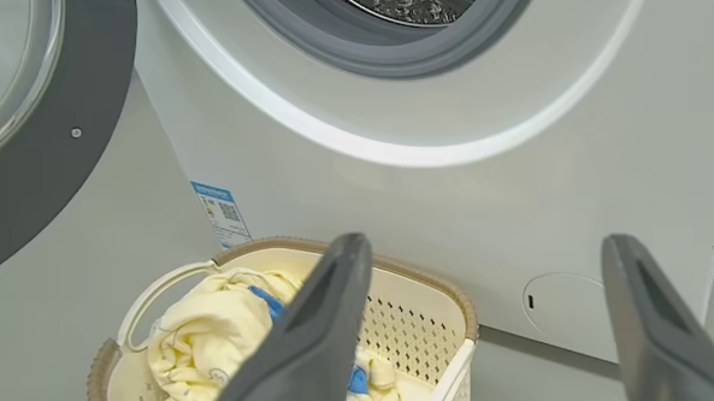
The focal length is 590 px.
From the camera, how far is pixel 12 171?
507mm

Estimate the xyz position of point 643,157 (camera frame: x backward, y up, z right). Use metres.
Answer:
(-0.401, 0.033, 0.205)

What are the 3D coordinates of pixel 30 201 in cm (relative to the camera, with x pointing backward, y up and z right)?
(-52.1, -0.2, -25.8)

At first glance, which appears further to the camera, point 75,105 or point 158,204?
point 158,204

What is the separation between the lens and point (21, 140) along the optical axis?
50.7 cm

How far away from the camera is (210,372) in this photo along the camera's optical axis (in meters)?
0.507

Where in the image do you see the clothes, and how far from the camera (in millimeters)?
(198, 355), 520 millimeters

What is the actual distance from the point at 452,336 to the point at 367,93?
0.233 m

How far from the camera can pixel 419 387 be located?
23.05 inches

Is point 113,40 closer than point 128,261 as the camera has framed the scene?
Yes

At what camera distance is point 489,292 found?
56.9 centimetres

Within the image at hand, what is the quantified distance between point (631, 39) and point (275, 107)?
1.129 feet

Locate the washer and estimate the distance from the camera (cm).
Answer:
(437,164), 50.9 cm

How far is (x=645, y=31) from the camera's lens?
0.356 metres

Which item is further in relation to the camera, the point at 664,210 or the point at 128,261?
the point at 128,261

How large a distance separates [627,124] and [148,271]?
69.0 centimetres

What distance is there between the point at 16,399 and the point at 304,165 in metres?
0.439

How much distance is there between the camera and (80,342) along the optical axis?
77.6 cm

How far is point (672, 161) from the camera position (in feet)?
1.280
